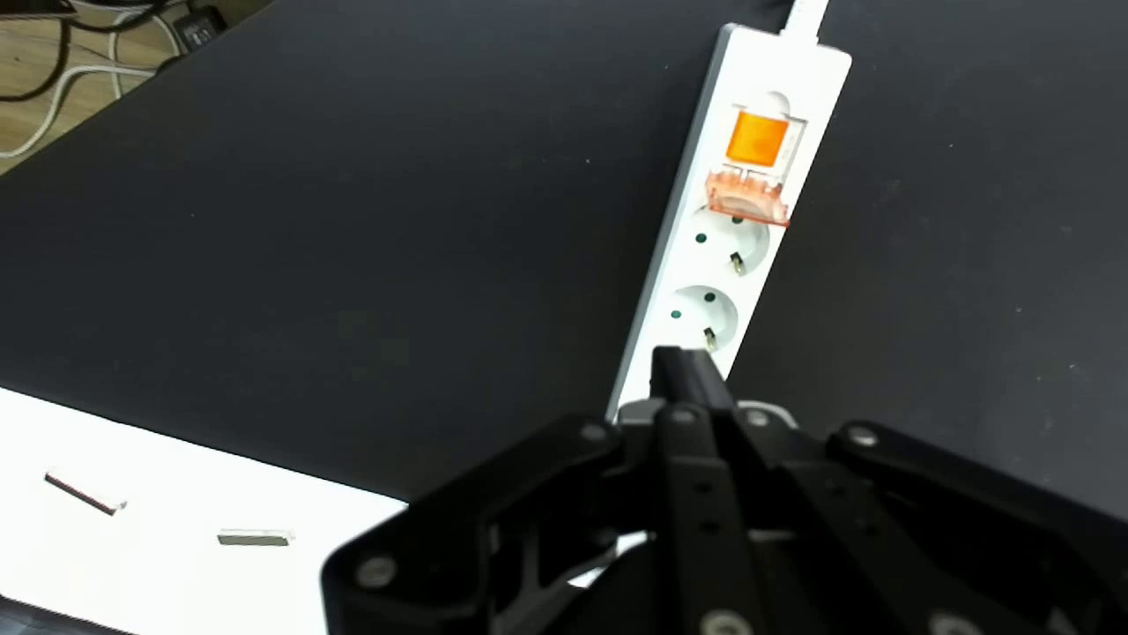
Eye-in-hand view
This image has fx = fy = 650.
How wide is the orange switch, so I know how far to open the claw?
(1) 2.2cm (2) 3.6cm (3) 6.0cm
(1)

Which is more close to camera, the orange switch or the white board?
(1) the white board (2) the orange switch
(2)

